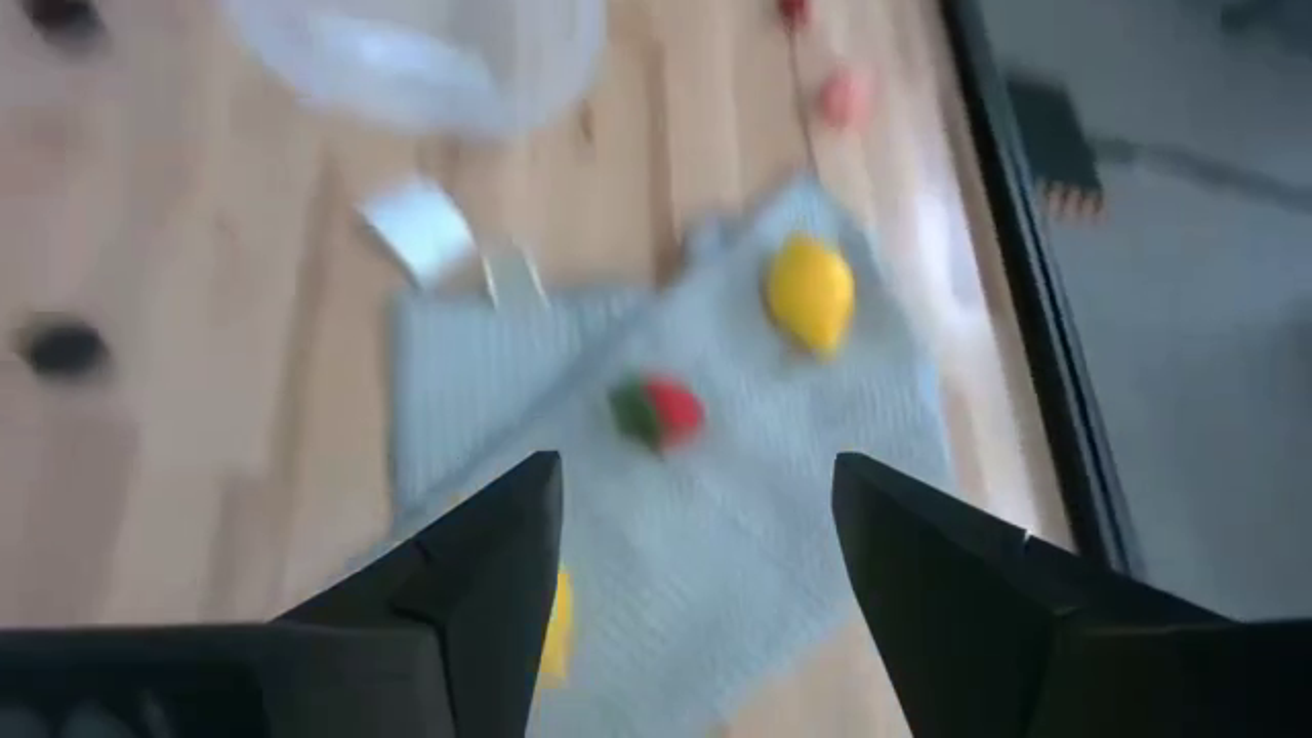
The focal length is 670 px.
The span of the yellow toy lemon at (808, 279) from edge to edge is 2 inches.
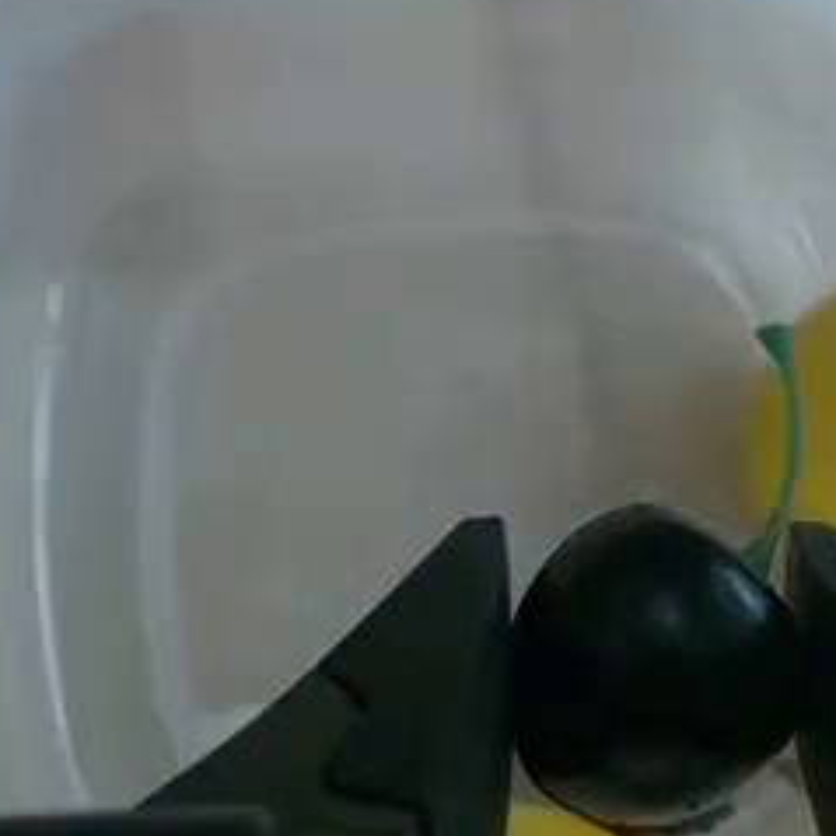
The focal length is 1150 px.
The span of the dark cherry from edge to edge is 1 inch.
